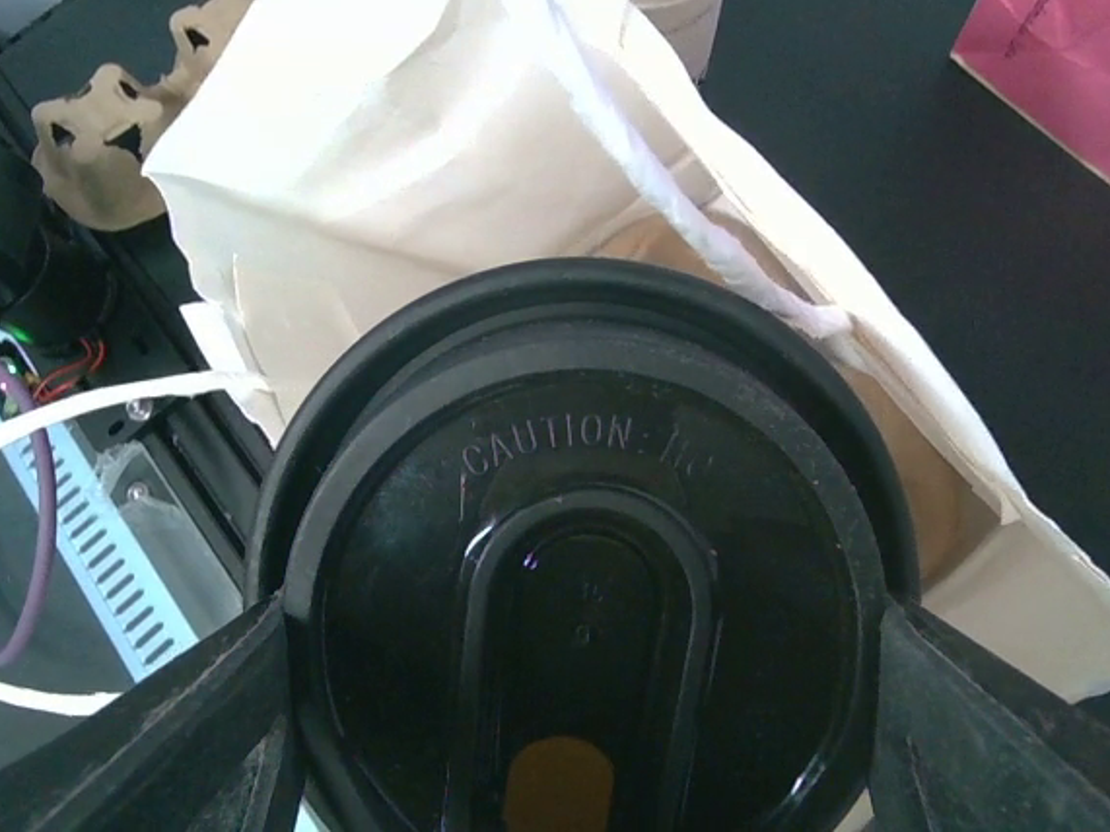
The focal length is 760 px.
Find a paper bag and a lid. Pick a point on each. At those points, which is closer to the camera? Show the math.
Paper bag: pixel (1077, 34), depth ≈ 37.6 cm
Lid: pixel (576, 512), depth ≈ 8.6 cm
Depths: 8.6 < 37.6
Answer: lid
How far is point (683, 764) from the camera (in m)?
0.09
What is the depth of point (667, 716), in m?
0.09
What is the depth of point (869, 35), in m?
0.47
